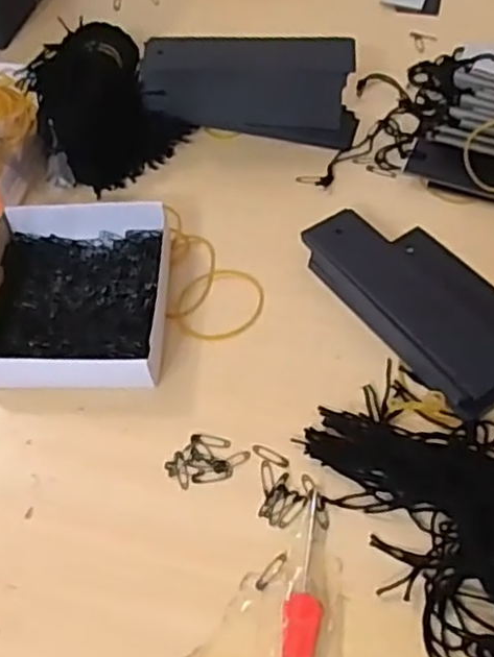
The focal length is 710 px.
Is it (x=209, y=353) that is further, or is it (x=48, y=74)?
(x=48, y=74)

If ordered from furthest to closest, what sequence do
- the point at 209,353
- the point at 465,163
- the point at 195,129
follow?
1. the point at 195,129
2. the point at 465,163
3. the point at 209,353

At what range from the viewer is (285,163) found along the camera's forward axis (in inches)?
17.85

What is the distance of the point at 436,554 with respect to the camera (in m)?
0.306

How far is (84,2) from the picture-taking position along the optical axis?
1.859 ft

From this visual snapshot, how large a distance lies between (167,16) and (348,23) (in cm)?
13.9

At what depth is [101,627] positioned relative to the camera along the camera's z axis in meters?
0.301

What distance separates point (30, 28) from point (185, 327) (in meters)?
0.318

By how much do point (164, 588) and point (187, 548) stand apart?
0.066 ft

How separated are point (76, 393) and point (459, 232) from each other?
233mm

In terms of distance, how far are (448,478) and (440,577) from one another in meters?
0.044

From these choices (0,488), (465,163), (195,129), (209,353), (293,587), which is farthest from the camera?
(195,129)

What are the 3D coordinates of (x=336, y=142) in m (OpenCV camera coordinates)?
(0.058, -0.120, 0.461)

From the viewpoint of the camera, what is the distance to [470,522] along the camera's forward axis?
309 mm

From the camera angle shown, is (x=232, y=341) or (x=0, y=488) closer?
(x=0, y=488)

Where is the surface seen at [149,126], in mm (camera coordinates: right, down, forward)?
(-62, -129, 451)

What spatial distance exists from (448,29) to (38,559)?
0.456 metres

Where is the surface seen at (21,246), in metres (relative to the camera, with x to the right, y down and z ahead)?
(-0.132, -0.048, 0.408)

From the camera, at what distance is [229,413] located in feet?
1.166

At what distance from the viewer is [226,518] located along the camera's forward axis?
0.325m

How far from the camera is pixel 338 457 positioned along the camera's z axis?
33.8cm

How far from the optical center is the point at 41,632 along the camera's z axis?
30.2cm
